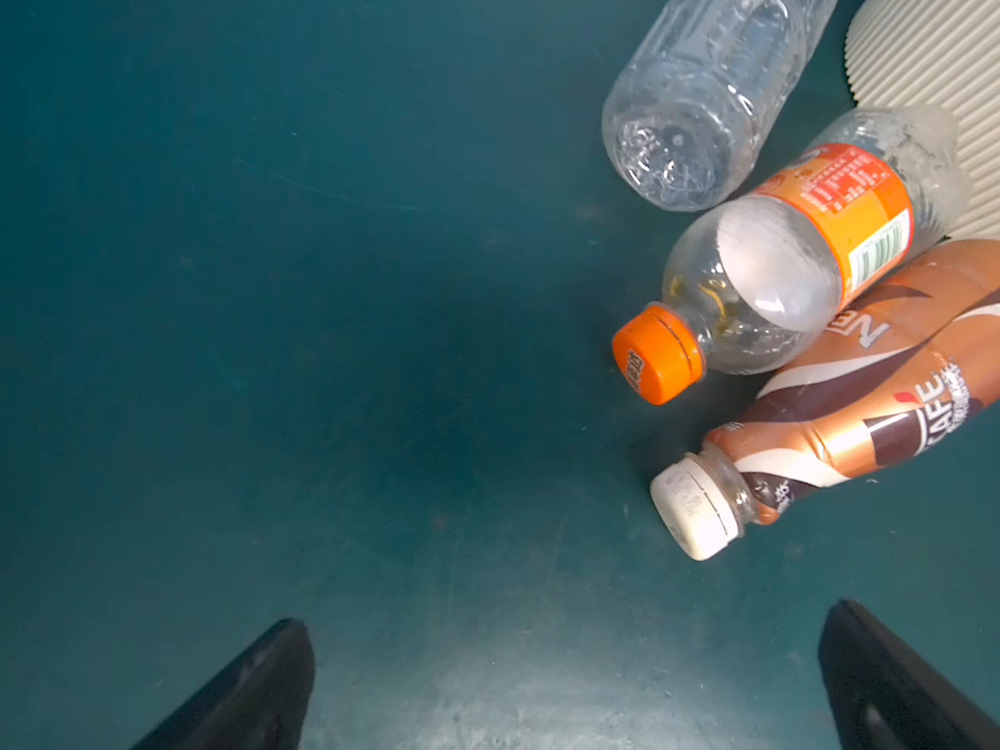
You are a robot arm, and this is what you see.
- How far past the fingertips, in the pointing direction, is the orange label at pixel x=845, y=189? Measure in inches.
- Approx. 4.7 inches.
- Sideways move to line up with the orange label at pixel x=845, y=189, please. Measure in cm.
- 10.4 centimetres to the right.
